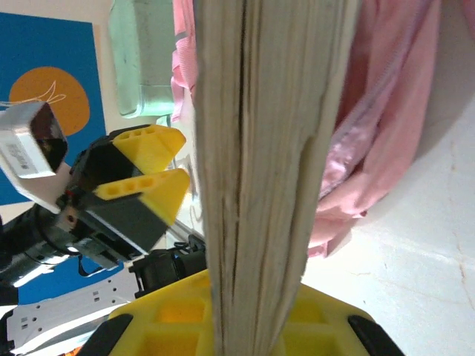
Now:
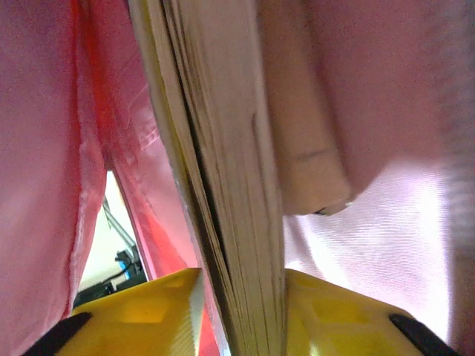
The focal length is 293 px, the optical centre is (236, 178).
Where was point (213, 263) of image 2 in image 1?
moved
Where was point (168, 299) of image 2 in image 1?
on the gripper
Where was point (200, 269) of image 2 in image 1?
on the gripper
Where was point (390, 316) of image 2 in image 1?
on the gripper
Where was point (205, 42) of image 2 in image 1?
out of view
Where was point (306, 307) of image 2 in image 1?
on the gripper
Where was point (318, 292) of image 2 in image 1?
on the gripper
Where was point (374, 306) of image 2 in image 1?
on the gripper
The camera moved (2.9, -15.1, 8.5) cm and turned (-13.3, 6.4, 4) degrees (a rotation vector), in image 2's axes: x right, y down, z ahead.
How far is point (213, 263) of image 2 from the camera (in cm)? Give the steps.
In image 1: it moved, so can't triangulate
Depth by eye ≈ 8.4 cm
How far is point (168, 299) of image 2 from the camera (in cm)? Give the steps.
In image 1: it moves with the camera, so can't triangulate
Depth by eye ≈ 7.1 cm
